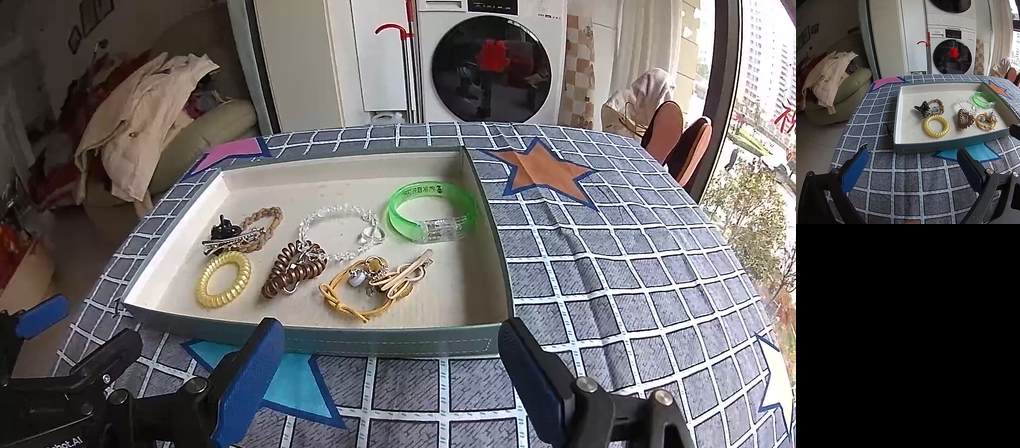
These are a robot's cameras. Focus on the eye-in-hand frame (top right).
- Tell me the distance between the camera and the washing machine at (952, 56). [centimetres] A rough figure will do.
- 106 cm
- Which is further off, the spot at (876, 151) or the shallow grey-green box tray at (928, 148)?
- the spot at (876, 151)
- Give me the depth of the spot at (919, 170). [centimetres] A rough figure will do.
- 15 cm
- Work out which of the spot at (896, 198) and the spot at (987, 73) is closer to the camera.
- the spot at (896, 198)
- Is the spot at (890, 127) nearer to the camera than the spot at (912, 149), or the other way round?
- the spot at (912, 149)
- Depth reading at the spot at (973, 61) in centimetres? A rough figure will do.
- 105 cm
